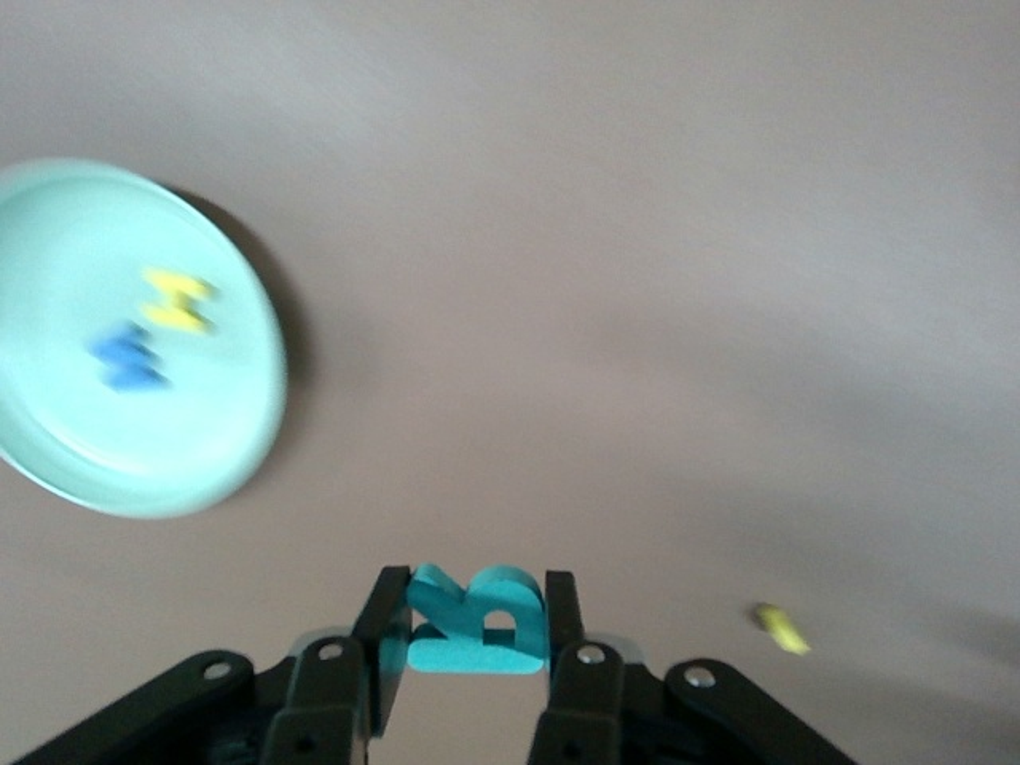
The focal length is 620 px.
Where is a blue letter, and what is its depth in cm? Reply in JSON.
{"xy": [128, 359], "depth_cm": 36.0}
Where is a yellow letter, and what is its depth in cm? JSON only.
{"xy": [177, 298], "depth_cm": 34.8}
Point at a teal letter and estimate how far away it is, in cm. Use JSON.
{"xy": [478, 620], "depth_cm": 14.7}
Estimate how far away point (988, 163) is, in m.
0.318
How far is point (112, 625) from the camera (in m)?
0.424
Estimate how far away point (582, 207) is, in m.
0.335
